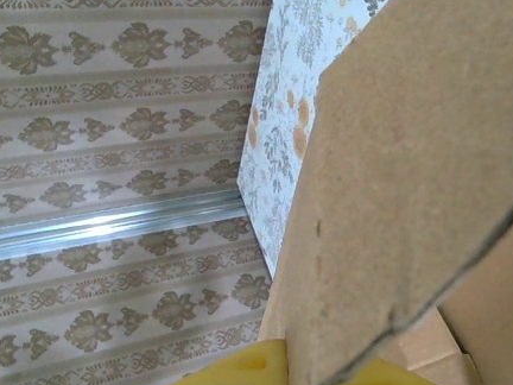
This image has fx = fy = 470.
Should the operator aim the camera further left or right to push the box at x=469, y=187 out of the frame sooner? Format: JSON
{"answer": "left"}
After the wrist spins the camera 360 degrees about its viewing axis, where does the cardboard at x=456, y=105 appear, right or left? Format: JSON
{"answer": "right"}
